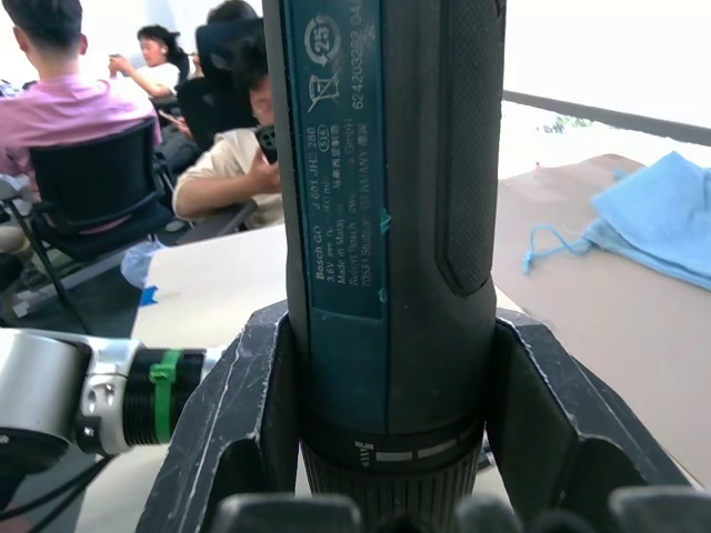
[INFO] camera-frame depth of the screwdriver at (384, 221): 6.1 centimeters
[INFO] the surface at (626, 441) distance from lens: 5.7 centimeters
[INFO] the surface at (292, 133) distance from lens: 6.3 centimeters
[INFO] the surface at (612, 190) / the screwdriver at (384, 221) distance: 54.6 centimeters
